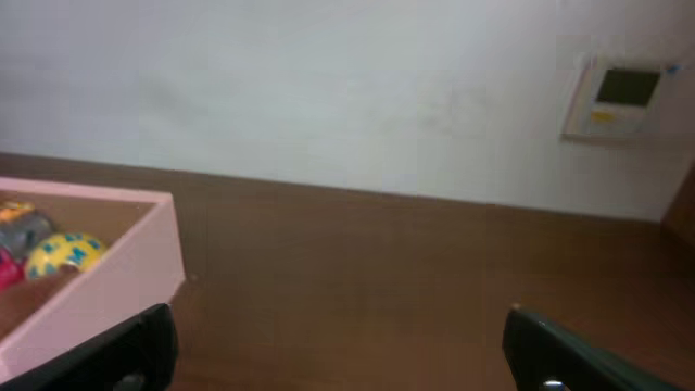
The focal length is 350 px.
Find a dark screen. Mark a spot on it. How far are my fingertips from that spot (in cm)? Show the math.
Where the fingertips would meet: at (343, 323), depth ≈ 9.5 cm
Dark screen: at (619, 97), depth ≈ 53.2 cm
Ahead = object depth - fingertip depth = 53.2 - 9.5 = 43.7 cm
Right of the fingertips ≈ 42.0 cm
Down from the fingertips ≈ -18.3 cm
Distance = √(ahead² + right² + down²) = √(43.7² + 42.0² + (-18.3)²) = 63.3 cm
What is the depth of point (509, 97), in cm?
55.8
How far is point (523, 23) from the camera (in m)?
0.513
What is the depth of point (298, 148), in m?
0.621
